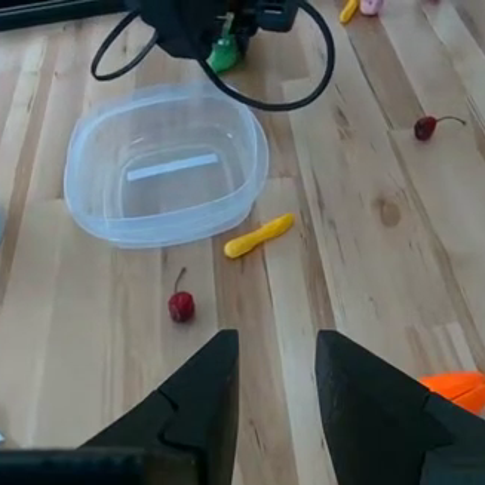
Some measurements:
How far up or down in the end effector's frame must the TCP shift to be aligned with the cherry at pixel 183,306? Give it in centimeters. 9.4 down
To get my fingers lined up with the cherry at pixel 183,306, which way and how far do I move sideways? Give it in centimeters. 5.6 left
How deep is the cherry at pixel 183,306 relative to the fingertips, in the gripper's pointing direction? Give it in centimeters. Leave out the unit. 23.9
